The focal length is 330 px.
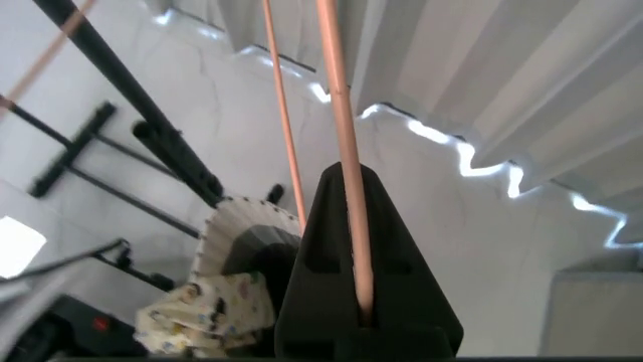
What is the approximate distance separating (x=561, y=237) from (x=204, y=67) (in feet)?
4.876

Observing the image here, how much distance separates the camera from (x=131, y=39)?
1357 mm

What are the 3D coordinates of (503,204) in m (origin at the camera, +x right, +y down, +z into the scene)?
(0.669, 0.081, 1.161)

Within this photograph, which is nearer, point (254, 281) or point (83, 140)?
point (254, 281)

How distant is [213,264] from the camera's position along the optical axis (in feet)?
2.230

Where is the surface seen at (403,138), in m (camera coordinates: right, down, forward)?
(0.323, -0.165, 1.231)

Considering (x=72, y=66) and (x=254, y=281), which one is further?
(x=72, y=66)

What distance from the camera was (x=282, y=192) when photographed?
113.8cm

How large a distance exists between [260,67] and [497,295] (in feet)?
3.954

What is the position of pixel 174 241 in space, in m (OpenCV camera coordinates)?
(-0.482, 0.201, 1.089)

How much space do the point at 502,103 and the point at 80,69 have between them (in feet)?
5.118

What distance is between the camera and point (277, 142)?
1.219 m

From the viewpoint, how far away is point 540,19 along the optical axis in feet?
2.275

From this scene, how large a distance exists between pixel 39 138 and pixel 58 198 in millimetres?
269

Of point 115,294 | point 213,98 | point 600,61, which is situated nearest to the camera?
point 600,61

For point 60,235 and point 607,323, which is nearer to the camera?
point 607,323

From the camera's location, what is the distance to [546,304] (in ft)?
3.467

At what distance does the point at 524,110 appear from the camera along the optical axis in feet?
2.926

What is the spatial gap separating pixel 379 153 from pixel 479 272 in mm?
533

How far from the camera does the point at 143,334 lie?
0.556 meters

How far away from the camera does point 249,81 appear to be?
4.267 feet

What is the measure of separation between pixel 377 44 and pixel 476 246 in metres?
0.746

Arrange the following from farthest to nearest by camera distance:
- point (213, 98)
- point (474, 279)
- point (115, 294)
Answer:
point (213, 98)
point (474, 279)
point (115, 294)
